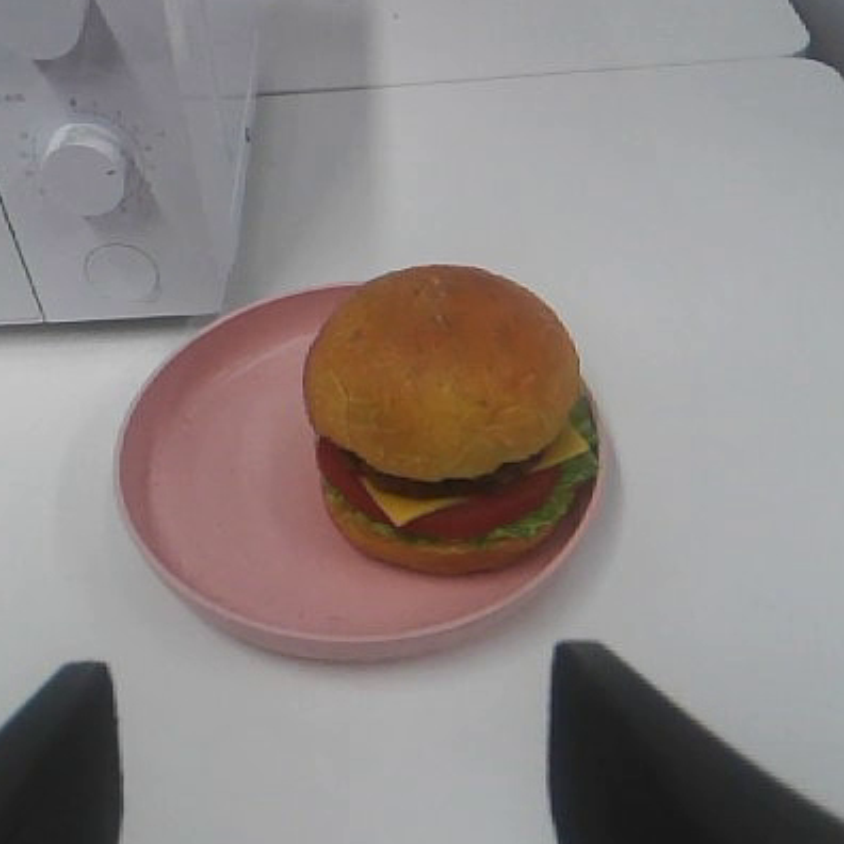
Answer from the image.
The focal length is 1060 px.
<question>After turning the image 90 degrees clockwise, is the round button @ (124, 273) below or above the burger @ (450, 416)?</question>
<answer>above</answer>
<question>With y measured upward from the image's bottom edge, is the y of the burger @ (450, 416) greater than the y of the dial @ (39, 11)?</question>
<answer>no</answer>
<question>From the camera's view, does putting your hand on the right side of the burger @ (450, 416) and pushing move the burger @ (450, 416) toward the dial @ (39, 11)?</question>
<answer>yes</answer>
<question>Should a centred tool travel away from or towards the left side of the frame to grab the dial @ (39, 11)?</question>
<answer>towards</answer>
